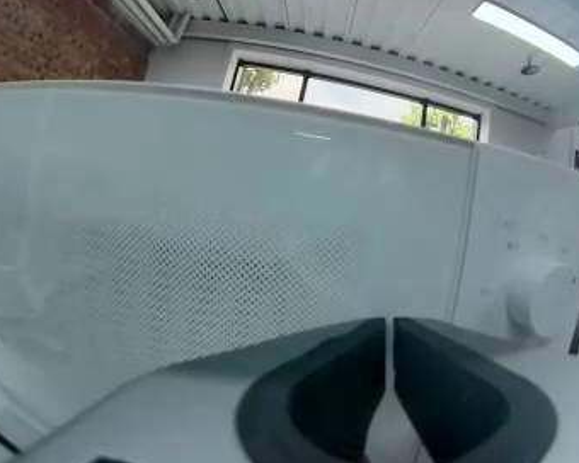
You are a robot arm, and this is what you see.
Q1. Between the spot at pixel x=184, y=24 and the spot at pixel x=373, y=55, how far is it?
A: 2.35 meters B: 4.01 meters C: 6.84 meters D: 1.38 meters
A1. A

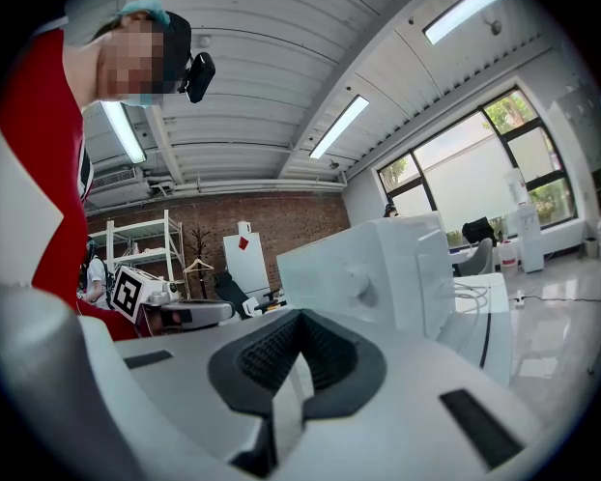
Q2. Between the microwave at pixel x=379, y=268 and the knob at pixel x=357, y=277, how far is it?
A: 0.03 meters B: 0.01 meters
A2. A

